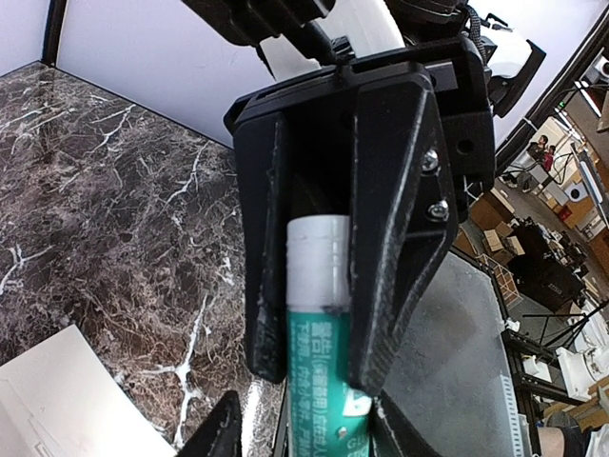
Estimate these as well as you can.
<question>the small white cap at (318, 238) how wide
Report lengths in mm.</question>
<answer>15 mm</answer>
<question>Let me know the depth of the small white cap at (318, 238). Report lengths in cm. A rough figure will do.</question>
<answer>8 cm</answer>
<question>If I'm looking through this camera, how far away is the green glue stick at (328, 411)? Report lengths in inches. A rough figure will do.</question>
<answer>3 in</answer>
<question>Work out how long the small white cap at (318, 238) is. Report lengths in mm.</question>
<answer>22 mm</answer>
